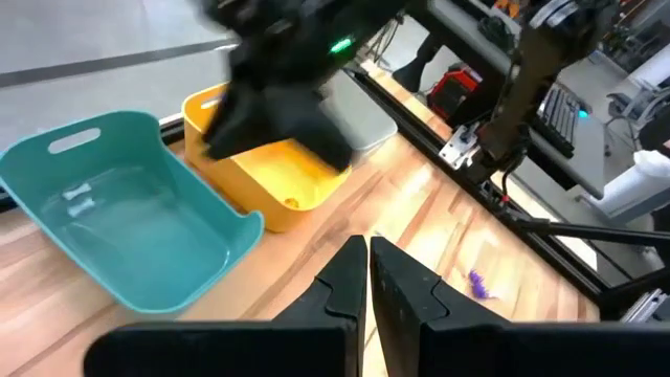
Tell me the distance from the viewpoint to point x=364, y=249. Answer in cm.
Around 9.4 centimetres.
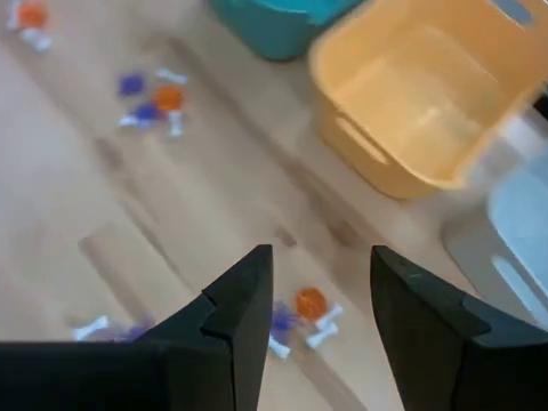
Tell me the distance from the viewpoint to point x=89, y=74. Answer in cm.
Around 33.5 centimetres.
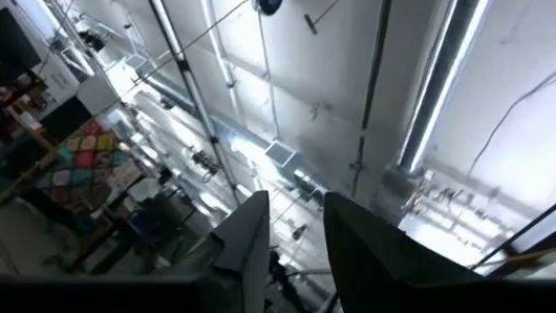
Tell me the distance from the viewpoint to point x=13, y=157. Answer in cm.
Around 383.7 centimetres.
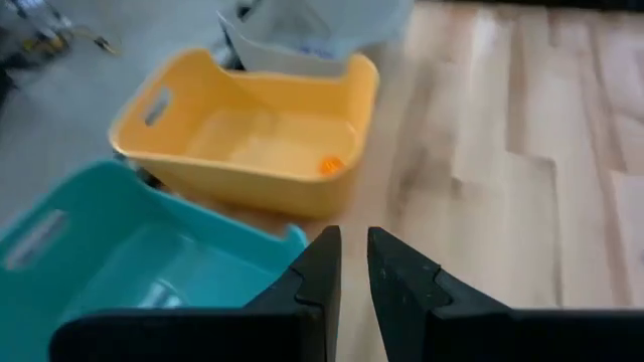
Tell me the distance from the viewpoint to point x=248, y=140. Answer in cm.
Around 34.5 centimetres.
